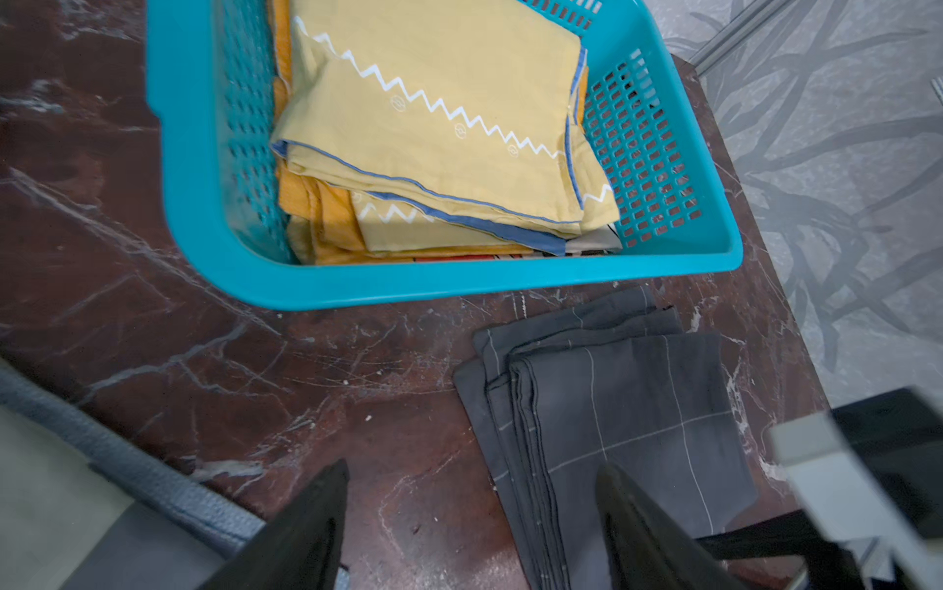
### Figure out the distance from the fingertips to the turquoise basket at <211, 60>.
around 15.0 cm

### Operator check: the grey woven cloth at <587, 384> left or right of TCP?
right

### Along the gripper's forward direction, how far do the fingertips have left to the grey woven cloth at <587, 384>?
around 14.3 cm

